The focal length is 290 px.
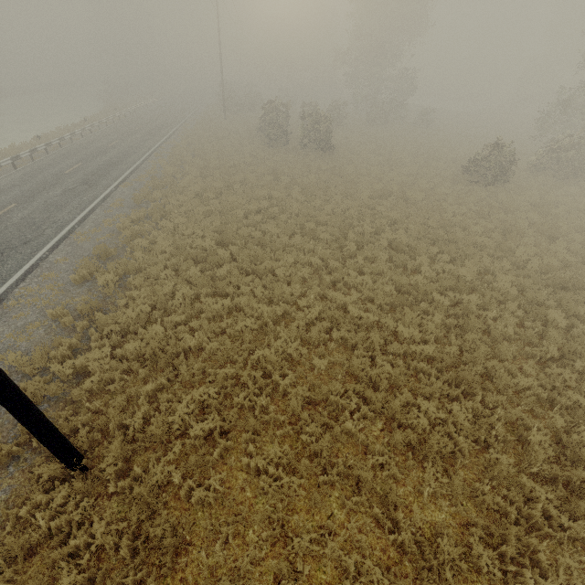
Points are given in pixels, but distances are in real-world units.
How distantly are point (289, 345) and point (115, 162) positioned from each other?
2123 cm

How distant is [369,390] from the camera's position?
6.76 m

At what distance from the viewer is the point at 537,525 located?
17.3 feet

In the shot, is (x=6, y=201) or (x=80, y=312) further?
(x=6, y=201)

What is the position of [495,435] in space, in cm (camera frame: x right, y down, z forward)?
(452, 318, 650)

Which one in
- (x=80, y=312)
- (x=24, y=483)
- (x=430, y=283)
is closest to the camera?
(x=24, y=483)

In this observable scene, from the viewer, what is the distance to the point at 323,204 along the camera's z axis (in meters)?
16.3

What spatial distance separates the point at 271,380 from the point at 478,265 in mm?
9403

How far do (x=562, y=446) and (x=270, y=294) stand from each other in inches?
325

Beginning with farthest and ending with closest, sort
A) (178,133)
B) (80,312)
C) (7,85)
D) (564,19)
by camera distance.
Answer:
(7,85), (564,19), (178,133), (80,312)

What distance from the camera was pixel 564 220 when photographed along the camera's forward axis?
1497 centimetres

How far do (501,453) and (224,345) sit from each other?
23.1 ft

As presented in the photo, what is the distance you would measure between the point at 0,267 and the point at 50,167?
13055mm

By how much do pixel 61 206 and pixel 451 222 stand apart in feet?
65.5

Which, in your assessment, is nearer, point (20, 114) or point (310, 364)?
point (310, 364)

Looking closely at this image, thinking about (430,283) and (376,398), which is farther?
(430,283)

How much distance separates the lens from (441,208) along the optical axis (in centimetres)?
1591

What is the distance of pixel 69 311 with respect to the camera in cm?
921

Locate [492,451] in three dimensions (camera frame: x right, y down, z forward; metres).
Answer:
(4.04, 3.21, 5.92)

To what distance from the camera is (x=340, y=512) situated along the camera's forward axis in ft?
17.9

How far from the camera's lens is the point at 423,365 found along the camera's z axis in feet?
25.6
